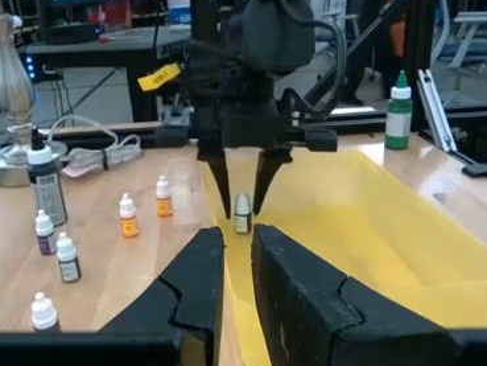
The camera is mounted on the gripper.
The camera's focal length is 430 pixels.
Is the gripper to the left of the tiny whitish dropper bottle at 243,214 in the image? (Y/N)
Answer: Y
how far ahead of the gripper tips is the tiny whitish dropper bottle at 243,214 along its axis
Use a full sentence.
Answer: Depth-wise, along the approach, the tiny whitish dropper bottle at 243,214 lies in front of the fingers by 31.3 centimeters.
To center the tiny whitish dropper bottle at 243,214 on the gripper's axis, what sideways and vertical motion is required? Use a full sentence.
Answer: The in-plane displacement from the gripper axis to the tiny whitish dropper bottle at 243,214 amounts to 4.3 centimeters to the right and 15.3 centimeters down.
